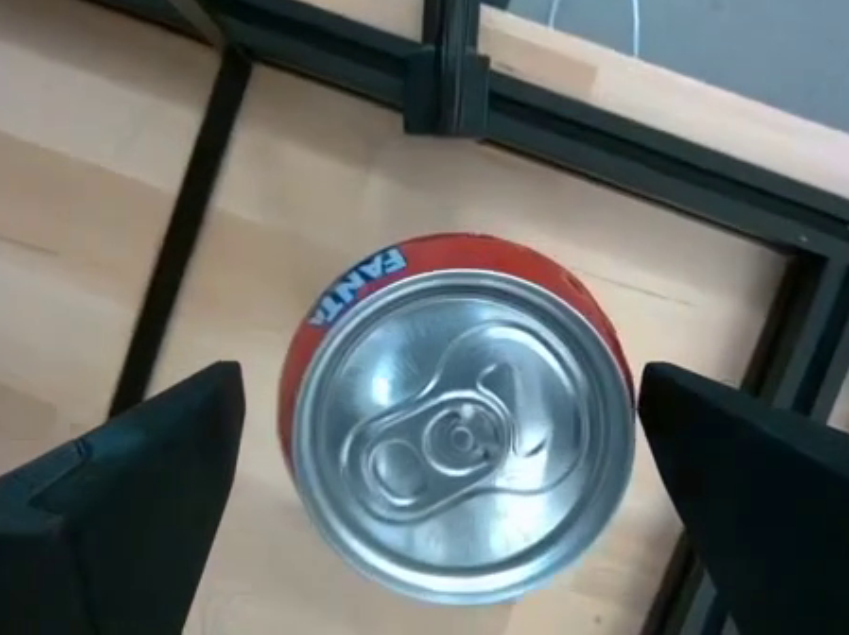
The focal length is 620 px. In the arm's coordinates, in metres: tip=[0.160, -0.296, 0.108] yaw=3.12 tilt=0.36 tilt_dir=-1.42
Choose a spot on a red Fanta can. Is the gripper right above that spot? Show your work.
Red Fanta can: at (458, 435)
Where the gripper would land: (459, 395)
Error right in the picture ≈ -0.001 m
Error up in the picture ≈ -0.005 m
Picture right, in the arm's axes = (cos(yaw), sin(yaw)) = (cos(3.12), sin(3.12)) = (-1.000, 0.022)
Picture up, in the arm's axes = (-sin(yaw), cos(yaw)) = (-0.022, -1.000)
Move = error right × picture right + error up × picture up = -0.001 × (-1.000, 0.022) + (-0.005) × (-0.022, -1.000) = (0.001, 0.005) m
New position = tip + move = (0.160, -0.296) + (0.001, 0.005) = (0.161, -0.291) m
Distance to move = √(0.001² + 0.005²) = 0.005 m
Lined up (within 0.02 m)? 0.005 < 0.02, so yes
